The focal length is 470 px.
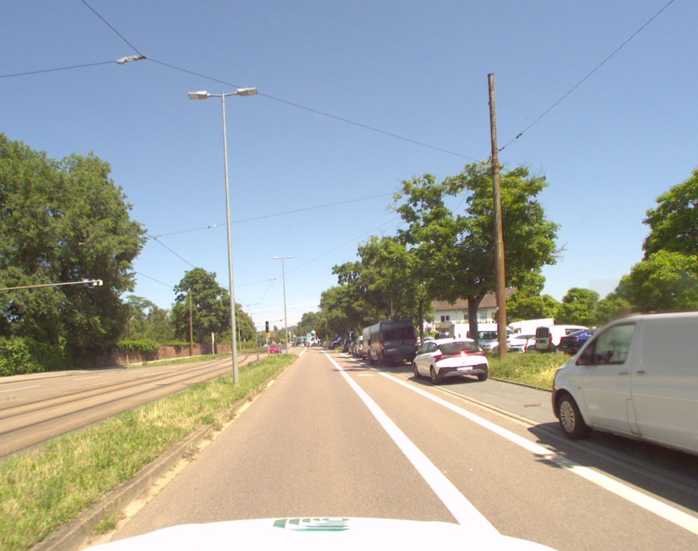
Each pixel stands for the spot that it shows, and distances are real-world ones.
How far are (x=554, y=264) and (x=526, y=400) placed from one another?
1220cm

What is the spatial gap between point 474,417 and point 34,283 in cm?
3347

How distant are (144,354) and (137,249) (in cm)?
2109

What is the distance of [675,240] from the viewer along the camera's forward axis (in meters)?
38.0

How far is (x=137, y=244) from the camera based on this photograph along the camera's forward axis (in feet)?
121

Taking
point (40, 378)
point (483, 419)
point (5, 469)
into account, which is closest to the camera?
point (5, 469)

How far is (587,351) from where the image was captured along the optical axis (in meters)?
6.61

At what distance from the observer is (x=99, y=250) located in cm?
3264

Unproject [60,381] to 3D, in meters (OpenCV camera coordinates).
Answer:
(-16.27, 5.86, 24.57)

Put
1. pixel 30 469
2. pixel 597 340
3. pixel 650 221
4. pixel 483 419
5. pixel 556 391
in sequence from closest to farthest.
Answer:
1. pixel 30 469
2. pixel 597 340
3. pixel 556 391
4. pixel 483 419
5. pixel 650 221

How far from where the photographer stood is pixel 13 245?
31021 mm

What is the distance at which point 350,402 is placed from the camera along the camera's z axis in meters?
11.6

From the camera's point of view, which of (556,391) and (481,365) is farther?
(481,365)

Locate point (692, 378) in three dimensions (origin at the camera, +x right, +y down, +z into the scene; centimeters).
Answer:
(335, 102, 487)

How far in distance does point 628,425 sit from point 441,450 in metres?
2.25

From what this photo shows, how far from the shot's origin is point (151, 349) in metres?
54.2

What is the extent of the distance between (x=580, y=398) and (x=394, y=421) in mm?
3283

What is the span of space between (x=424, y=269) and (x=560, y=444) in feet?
48.4

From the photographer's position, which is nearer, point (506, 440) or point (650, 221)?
point (506, 440)

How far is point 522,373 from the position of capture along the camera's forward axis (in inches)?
568

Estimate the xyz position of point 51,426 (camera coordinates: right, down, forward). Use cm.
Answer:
(-657, 325, 947)

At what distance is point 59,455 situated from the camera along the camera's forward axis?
558 cm

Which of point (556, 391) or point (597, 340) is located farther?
point (556, 391)
